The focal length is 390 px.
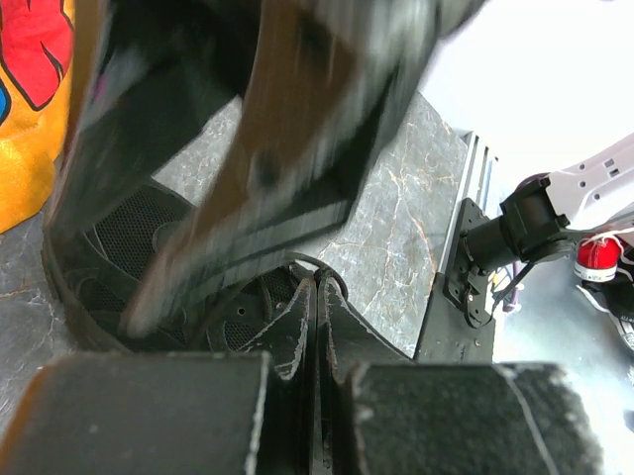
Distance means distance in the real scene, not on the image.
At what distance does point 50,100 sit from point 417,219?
0.40 m

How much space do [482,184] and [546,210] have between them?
0.25m

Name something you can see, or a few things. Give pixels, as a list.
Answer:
- thin black lace (297, 261)

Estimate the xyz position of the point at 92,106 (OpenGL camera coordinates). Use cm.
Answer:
(-6.3, 3.7, -10.6)

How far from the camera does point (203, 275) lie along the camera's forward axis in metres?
0.12

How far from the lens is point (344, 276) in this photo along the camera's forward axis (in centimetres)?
38.5

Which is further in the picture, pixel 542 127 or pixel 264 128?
pixel 542 127

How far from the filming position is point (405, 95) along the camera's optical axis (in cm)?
7.6

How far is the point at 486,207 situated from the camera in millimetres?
644

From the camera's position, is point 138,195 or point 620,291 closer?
point 138,195

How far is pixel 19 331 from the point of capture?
0.22m

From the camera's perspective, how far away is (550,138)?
0.71 m

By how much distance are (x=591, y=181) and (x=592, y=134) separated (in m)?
0.38

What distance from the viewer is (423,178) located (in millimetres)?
556

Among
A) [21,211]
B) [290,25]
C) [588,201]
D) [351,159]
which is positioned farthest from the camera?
[588,201]

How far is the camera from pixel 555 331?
0.61m

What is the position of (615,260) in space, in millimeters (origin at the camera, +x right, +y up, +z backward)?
(544, -41, -713)

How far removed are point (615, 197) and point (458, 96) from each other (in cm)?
39.2
